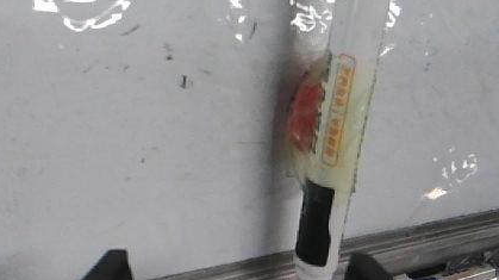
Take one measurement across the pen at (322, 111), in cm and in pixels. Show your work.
Actual span: about 2.4 cm
Opposite edges: (290, 105), (366, 120)
Apparent span = sqrt((366 - 290)^2 + (120 - 105)^2) = 77 px
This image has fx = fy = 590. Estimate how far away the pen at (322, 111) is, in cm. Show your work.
Distance from the camera = focal length * actual span / apparent span = 590 * 2.4 / 77 = 18.4 cm
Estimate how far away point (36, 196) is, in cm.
15.3
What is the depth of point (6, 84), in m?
0.140
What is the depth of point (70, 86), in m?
0.148
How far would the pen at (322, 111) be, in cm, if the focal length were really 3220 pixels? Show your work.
Distance from the camera = focal length * actual span / apparent span = 3220 * 2.4 / 77 = 100.4 cm
